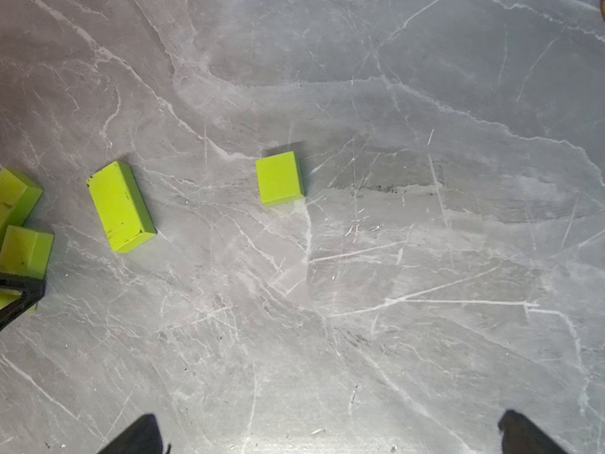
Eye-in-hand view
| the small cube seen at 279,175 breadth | 3.1 cm. |
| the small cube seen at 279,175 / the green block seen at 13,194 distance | 22.3 cm. |
